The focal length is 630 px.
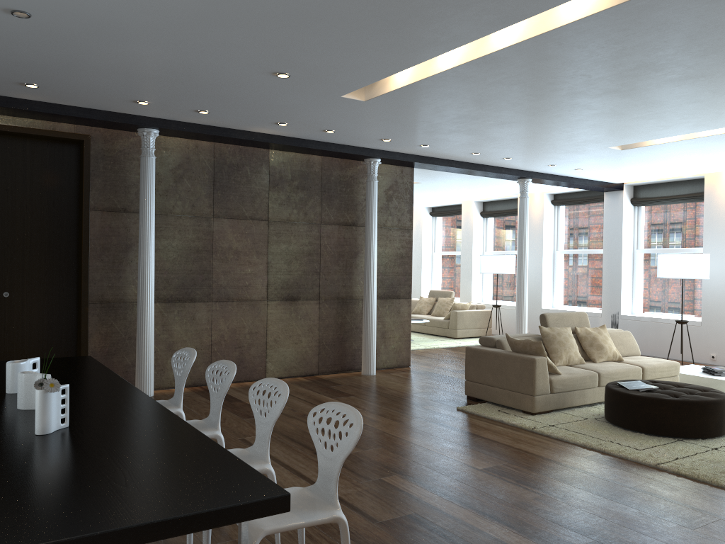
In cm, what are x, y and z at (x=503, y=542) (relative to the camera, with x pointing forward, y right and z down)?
(333, 75, 144)

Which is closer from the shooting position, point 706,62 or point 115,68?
point 706,62

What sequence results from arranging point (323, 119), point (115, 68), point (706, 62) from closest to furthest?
point (706, 62)
point (115, 68)
point (323, 119)

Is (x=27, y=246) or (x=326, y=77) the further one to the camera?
(x=27, y=246)

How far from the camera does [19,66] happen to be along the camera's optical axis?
4995 mm

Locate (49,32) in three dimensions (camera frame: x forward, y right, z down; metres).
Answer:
(4.25, -2.12, -1.62)

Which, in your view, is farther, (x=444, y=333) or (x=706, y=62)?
(x=444, y=333)

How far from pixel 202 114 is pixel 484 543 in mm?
4977

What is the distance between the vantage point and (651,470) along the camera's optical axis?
180 inches

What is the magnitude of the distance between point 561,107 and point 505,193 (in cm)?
697

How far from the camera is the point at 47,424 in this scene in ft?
8.54

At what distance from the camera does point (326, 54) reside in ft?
15.1

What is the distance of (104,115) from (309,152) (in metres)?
2.53

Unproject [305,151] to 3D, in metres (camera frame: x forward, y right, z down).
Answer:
(7.92, -0.72, -1.52)

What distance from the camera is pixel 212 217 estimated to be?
7.48m

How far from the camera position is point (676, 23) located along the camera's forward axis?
3.91 meters

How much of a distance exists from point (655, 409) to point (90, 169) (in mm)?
6055

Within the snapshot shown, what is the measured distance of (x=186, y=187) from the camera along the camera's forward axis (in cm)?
731

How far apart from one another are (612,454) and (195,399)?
414 cm

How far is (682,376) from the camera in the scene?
7.85 metres

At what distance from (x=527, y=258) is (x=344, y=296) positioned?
329 centimetres

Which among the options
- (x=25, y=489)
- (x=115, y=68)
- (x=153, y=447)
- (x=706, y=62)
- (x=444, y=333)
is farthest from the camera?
(x=444, y=333)

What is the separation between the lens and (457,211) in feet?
49.7
